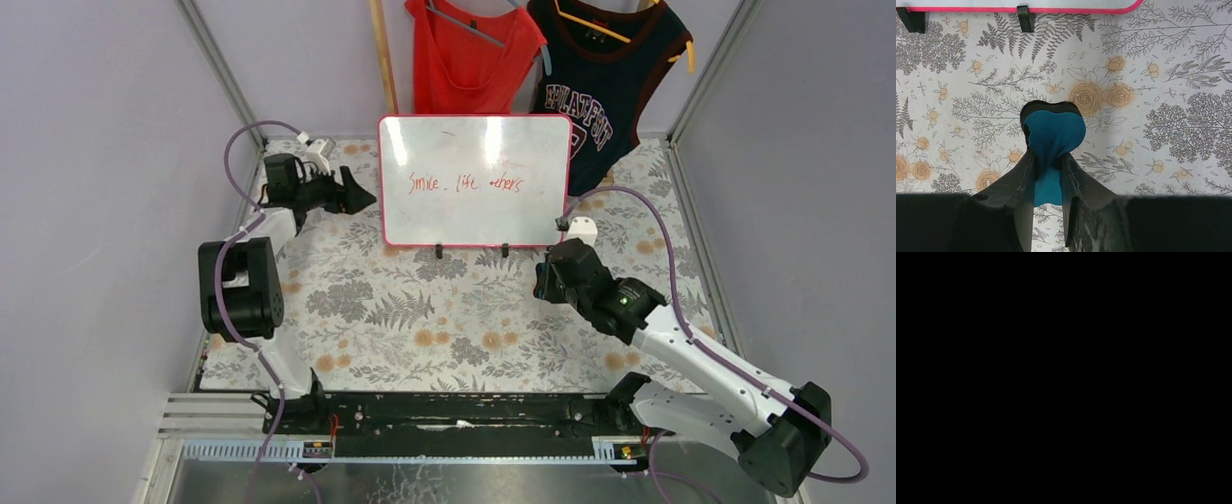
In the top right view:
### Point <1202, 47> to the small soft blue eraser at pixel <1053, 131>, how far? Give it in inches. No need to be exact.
10 in

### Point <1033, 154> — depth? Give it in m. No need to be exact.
0.13 m

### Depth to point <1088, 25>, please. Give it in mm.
291 mm

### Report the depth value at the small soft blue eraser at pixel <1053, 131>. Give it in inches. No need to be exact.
5 in

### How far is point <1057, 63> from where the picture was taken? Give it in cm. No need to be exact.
29 cm

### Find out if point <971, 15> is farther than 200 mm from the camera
Yes

